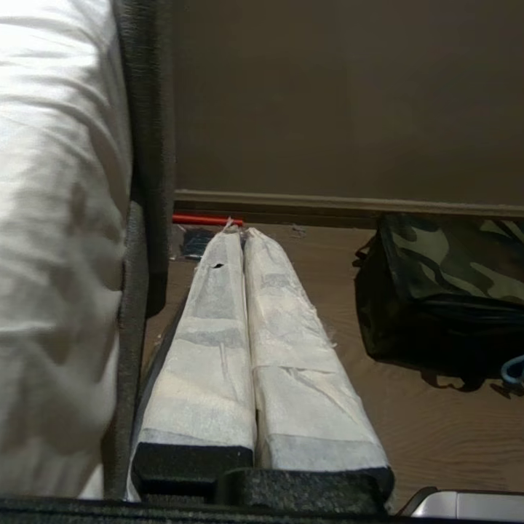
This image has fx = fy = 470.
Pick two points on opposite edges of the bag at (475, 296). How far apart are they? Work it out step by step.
Actual span ~ 27.0 cm
Endpoints: (459, 376), (491, 220)
Span in pixels = sqrt((491 - 459)**2 + (376 - 220)**2) = 159 px
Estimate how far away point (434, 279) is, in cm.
72.7
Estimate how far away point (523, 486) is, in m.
0.704
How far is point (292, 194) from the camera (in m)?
0.989
